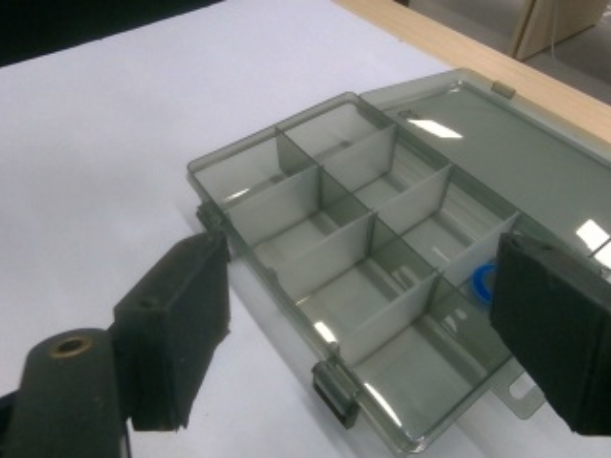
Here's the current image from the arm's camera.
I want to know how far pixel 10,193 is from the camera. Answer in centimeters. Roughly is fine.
Relative to the camera, pixel 10,193 sits at a depth of 30 centimeters.

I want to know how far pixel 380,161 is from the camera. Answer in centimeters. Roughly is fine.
Relative to the camera, pixel 380,161 sits at a depth of 28 centimeters.

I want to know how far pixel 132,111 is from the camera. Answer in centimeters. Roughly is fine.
Relative to the camera, pixel 132,111 sits at a depth of 36 centimeters.

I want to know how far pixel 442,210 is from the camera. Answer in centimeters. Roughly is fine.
Relative to the camera, pixel 442,210 sits at a depth of 27 centimeters.

